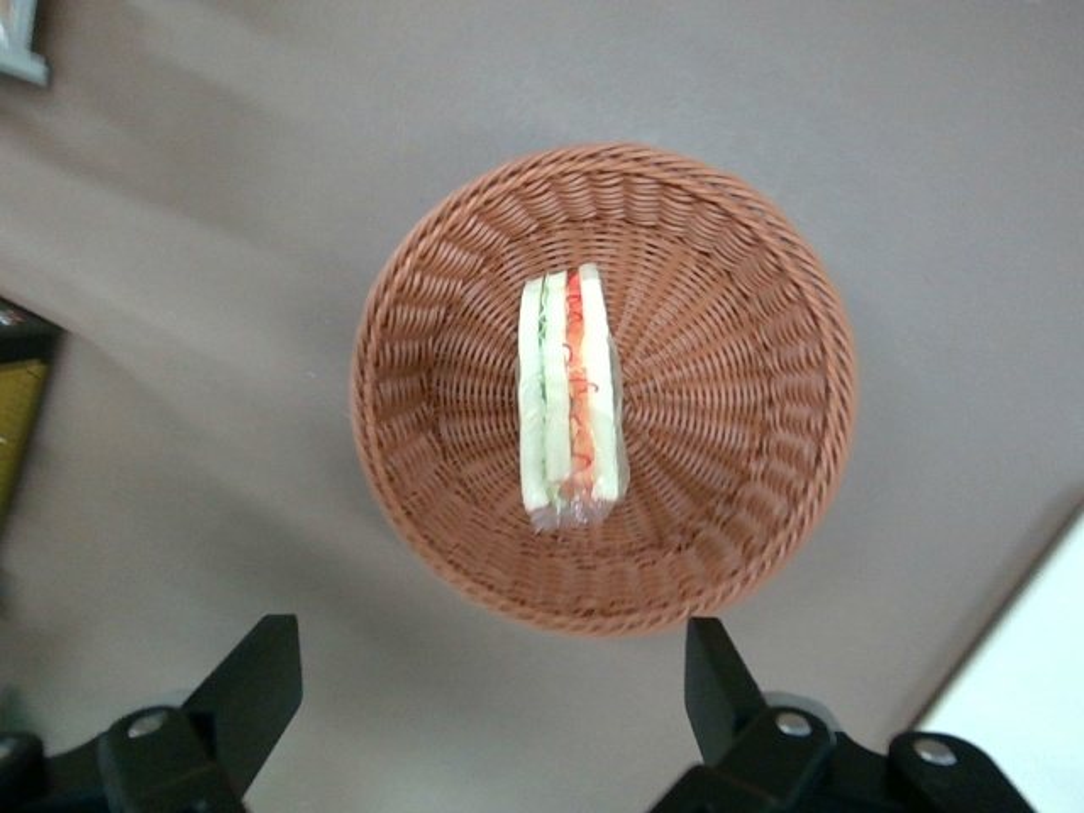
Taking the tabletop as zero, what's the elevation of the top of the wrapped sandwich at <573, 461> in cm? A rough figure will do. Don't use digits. Thirteen centimetres
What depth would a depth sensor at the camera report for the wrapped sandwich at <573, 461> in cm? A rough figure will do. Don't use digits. Thirty-two centimetres
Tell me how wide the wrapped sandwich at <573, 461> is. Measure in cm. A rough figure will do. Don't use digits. Five centimetres
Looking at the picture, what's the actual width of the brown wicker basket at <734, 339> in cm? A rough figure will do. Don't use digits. Twenty-nine centimetres
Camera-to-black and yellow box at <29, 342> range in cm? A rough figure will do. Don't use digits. Forty-three centimetres
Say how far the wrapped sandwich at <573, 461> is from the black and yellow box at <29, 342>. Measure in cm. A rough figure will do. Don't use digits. Thirty-seven centimetres
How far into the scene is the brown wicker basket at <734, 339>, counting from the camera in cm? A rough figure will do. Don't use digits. Forty-one centimetres
